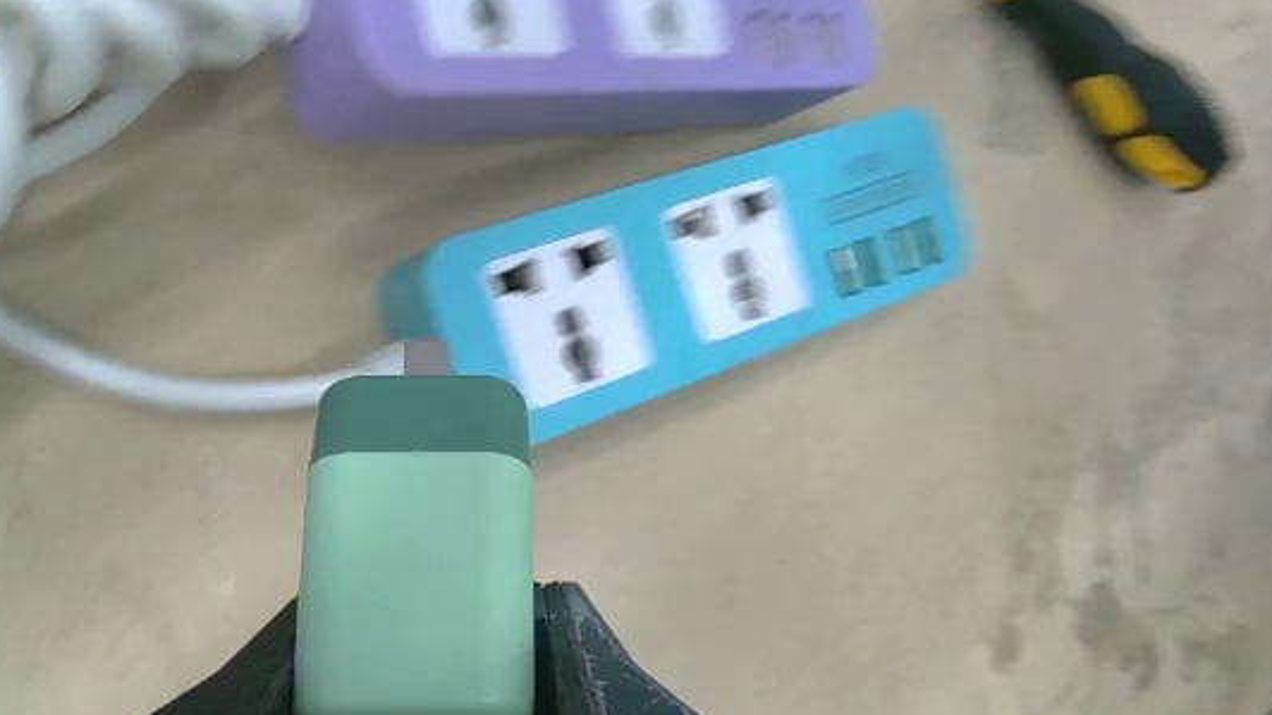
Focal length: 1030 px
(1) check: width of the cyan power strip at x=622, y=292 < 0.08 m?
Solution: yes
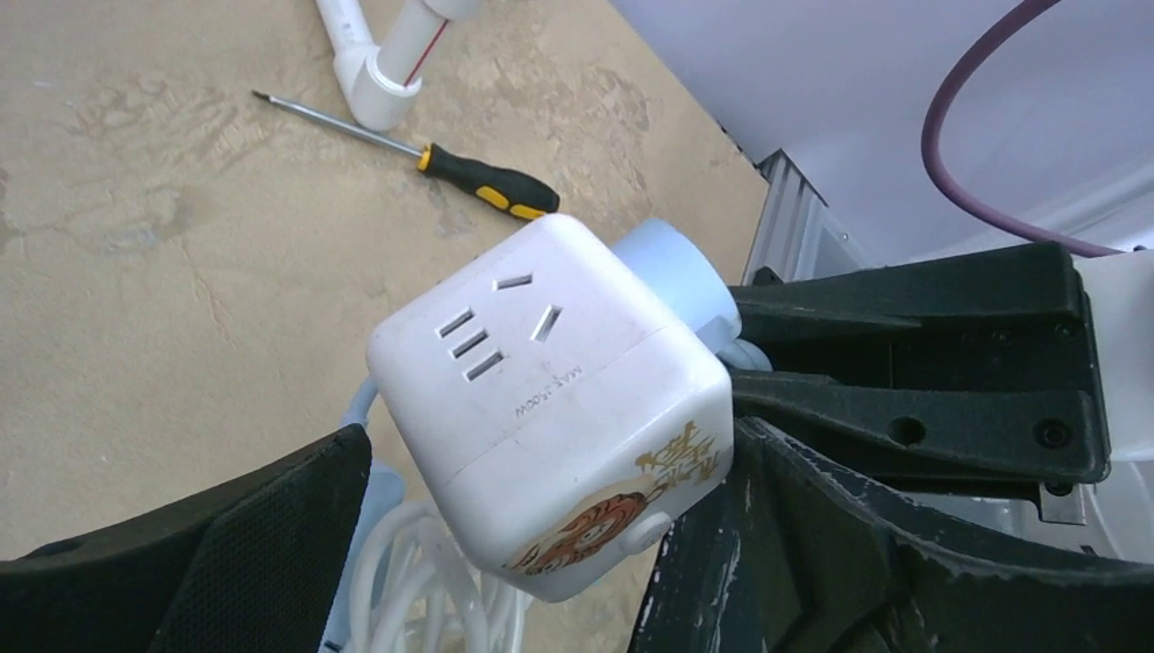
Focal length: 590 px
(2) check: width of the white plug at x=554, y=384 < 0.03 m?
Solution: no
